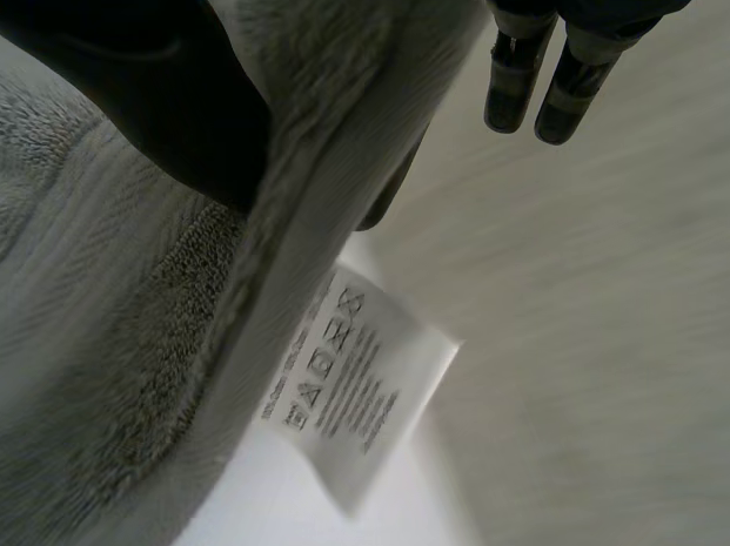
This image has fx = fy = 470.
Depth estimate for the surface at (675,114), please.
51.5 cm.
I want to know how far the surface at (671,271) is from the camera.
50.0 cm.
Estimate depth: the surface at (605,331).
52.6 cm.
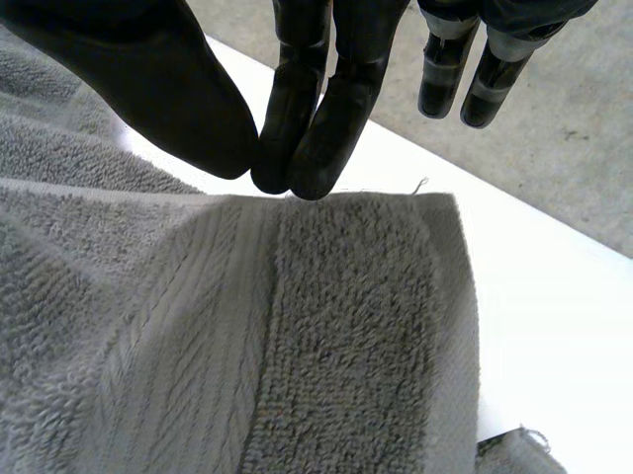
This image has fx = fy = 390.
Depth estimate for the surface at (546,171), please.
54.3 cm.
I want to know how far the surface at (380,130) is from the camera.
61.1 cm.
Estimate depth: the surface at (397,157).
54.6 cm.
